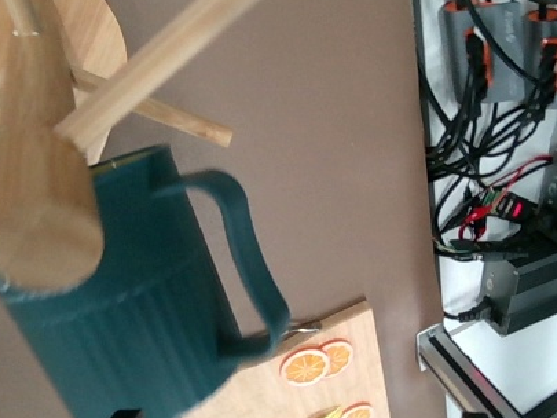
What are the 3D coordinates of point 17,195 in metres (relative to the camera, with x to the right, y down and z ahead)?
(-0.058, -0.003, 0.125)

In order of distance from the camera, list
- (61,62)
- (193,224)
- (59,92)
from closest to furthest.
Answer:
(59,92) → (193,224) → (61,62)

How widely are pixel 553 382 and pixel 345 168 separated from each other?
2.294 feet

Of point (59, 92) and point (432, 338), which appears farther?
point (432, 338)

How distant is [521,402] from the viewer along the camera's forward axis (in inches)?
35.54

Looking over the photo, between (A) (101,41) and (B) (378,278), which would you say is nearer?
(A) (101,41)

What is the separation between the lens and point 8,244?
12.2 centimetres

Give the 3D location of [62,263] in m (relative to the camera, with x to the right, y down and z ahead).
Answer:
(-0.050, 0.013, 0.128)

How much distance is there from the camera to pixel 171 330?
20.2 cm

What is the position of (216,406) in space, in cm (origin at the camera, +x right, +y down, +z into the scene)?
(-6.7, 21.5, 57.8)

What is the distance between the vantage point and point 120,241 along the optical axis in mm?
188

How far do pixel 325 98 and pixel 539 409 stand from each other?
2.647 ft

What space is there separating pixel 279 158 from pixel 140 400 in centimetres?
30.3

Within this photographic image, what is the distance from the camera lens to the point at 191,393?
0.211 metres

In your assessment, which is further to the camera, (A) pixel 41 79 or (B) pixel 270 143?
(B) pixel 270 143

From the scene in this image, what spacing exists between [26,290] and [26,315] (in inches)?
2.65

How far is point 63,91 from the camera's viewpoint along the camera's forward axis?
202 mm

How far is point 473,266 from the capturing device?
655 mm

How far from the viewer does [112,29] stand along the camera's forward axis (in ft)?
1.215

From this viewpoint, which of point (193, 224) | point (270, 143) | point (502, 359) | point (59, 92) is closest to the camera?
point (59, 92)

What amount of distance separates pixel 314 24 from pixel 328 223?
0.192 metres

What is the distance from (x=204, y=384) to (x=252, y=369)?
0.371 meters

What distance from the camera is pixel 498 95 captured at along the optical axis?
0.482 metres
